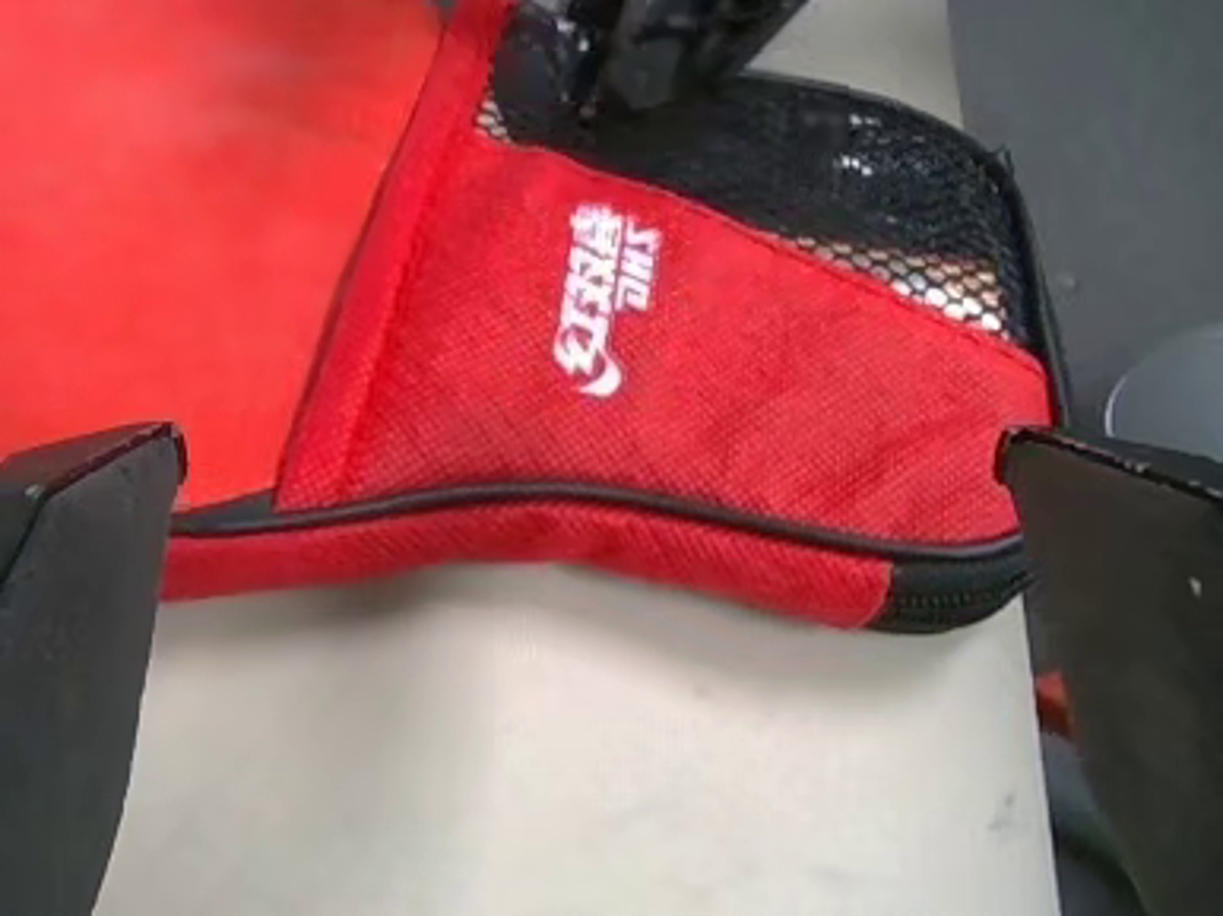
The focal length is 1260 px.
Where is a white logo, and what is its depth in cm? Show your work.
Location: (609, 267)
Edges: (563, 296), (648, 308)
Size in pixels = sqrt((648 - 563)^2 + (308 - 296)^2) = 86 px
True size ≈ 1.4 cm
Depth = focal length * true size / size in pixels = 1260 * 1.4 / 86 = 20.5 cm
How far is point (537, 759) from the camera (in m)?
0.19
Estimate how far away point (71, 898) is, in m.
0.07
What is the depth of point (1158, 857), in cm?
8.0
